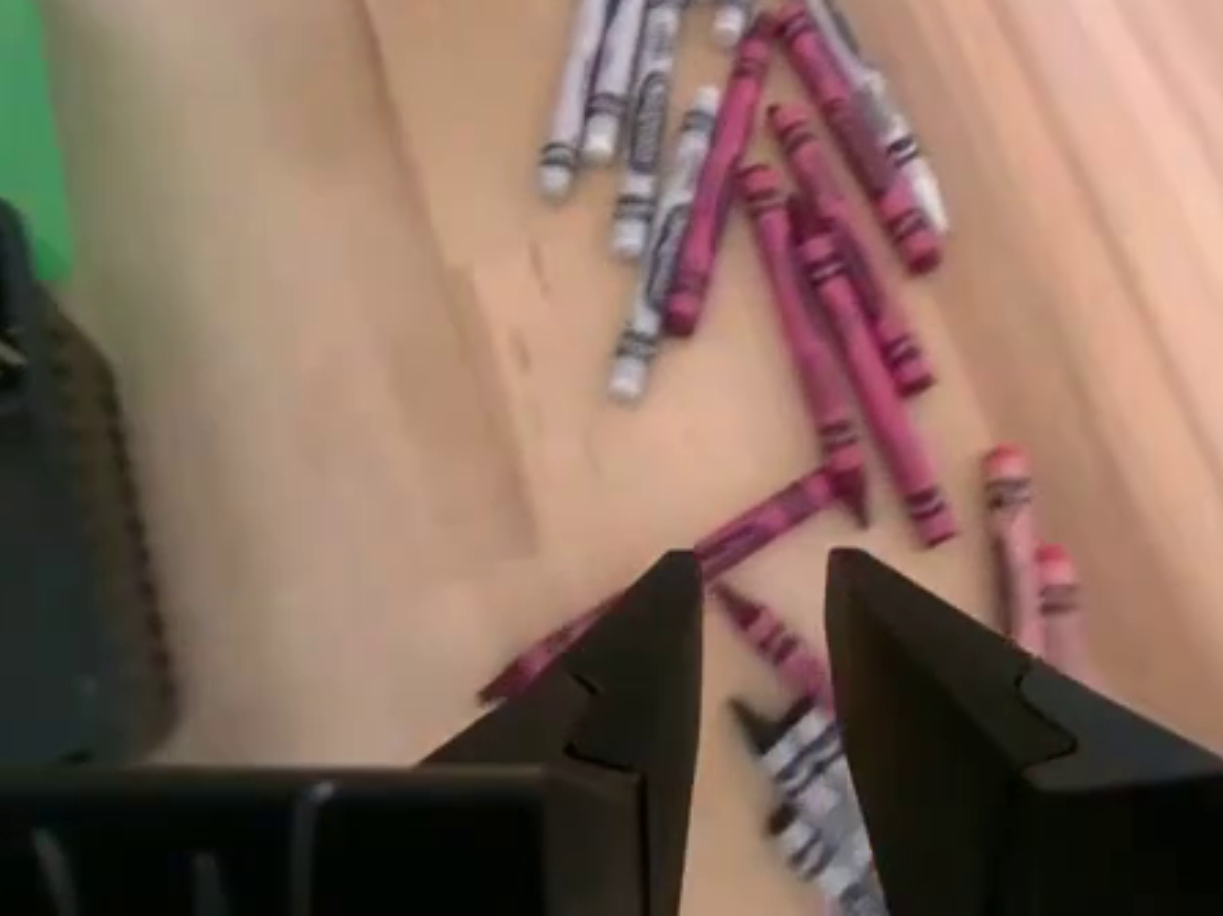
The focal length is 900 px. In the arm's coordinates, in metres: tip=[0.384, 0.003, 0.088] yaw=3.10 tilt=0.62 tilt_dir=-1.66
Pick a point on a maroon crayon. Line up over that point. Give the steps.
Maroon crayon: at (903, 220)
Where the gripper would land: (720, 621)
Gap right in the image ~ 0.045 m
Gap up in the image ~ 0.097 m
Image right, in the arm's axes = (cos(yaw), sin(yaw)) = (cos(3.10), sin(3.10)) = (-0.999, 0.042)
Image up, in the arm's axes = (-sin(yaw), cos(yaw)) = (-0.042, -0.999)
Move = gap right * image right + gap up * image up = 0.045 * (-0.999, 0.042) + 0.097 * (-0.042, -0.999) = (-0.049, -0.095) m
New position = tip + move = (0.384, 0.003) + (-0.049, -0.095) = (0.335, -0.092) m
Distance to move = sqrt((-0.049)**2 + (-0.095)**2) = 0.107 m
Lined up already (within 0.02 m)? 0.107 >= 0.02, so no
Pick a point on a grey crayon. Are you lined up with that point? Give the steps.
Grey crayon: at (558, 171)
Where the gripper would land: (720, 621)
Gap right in the image ~ -0.040 m
Gap up in the image ~ 0.107 m
Image right, in the arm's axes = (cos(yaw), sin(yaw)) = (cos(3.10), sin(3.10)) = (-0.999, 0.042)
Image up, in the arm's axes = (-sin(yaw), cos(yaw)) = (-0.042, -0.999)
Move = gap right * image right + gap up * image up = -0.040 * (-0.999, 0.042) + 0.107 * (-0.042, -0.999) = (0.035, -0.109) m
New position = tip + move = (0.384, 0.003) + (0.035, -0.109) = (0.419, -0.106) m
Distance to move = sqrt(0.035**2 + (-0.109)**2) = 0.114 m
Lined up (within 0.02 m)? 0.114 >= 0.02, so no
